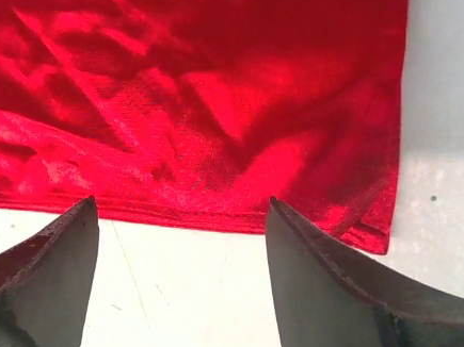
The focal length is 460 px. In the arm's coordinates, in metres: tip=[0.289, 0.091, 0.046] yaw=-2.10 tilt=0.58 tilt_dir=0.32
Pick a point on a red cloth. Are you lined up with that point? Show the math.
Red cloth: pixel (4, 53)
Going straight down, the gripper lands at: (224, 156)
Gap right in the picture: about -0.105 m
Gap up in the picture: about 0.027 m
Picture right, in the arm's axes = (cos(yaw), sin(yaw)) = (cos(-2.10), sin(-2.10)) = (-0.505, -0.863)
Picture up, in the arm's axes = (-sin(yaw), cos(yaw)) = (0.863, -0.505)
Move = gap right * picture right + gap up * picture up = -0.105 * (-0.505, -0.863) + 0.027 * (0.863, -0.505) = (0.076, 0.077) m
Target = tip + move = (0.289, 0.091) + (0.076, 0.077) = (0.365, 0.168) m
Length of the move = sqrt(0.076^2 + 0.077^2) = 0.108 m
Lined up (within 0.02 m)? 0.108 >= 0.02, so no
